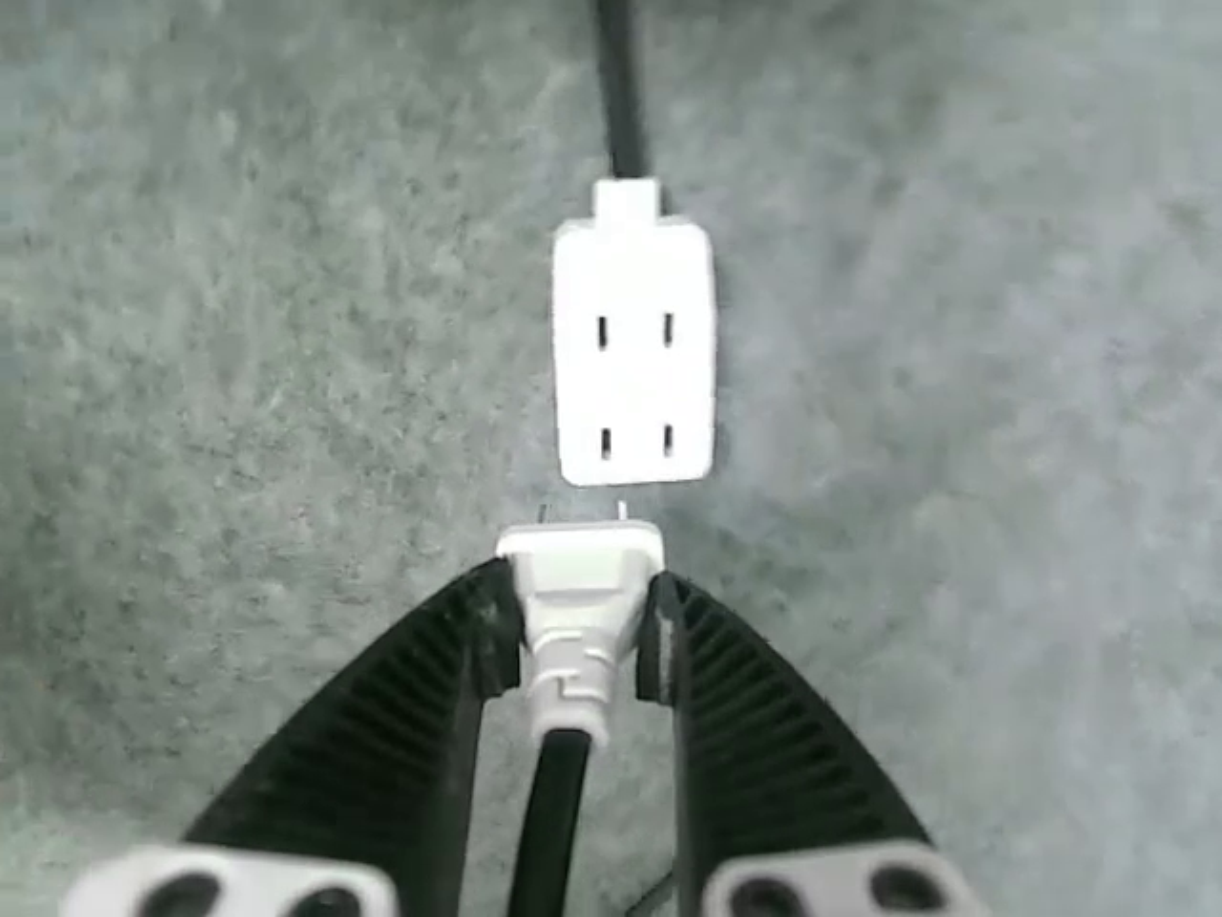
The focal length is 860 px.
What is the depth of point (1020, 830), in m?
0.231
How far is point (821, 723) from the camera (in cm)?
9.7
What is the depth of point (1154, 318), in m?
0.172
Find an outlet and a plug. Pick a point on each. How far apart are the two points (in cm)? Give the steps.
Outlet: at (634, 352), depth ≈ 15.1 cm
Plug: at (577, 566), depth ≈ 13.1 cm
Difference across the image ≈ 3.6 cm
Depth difference = 15.1 - 13.1 = 2.0 cm
Distance = √(difference across the image² + depth difference²) = √(3.6² + 2.0²) = 4.1 cm
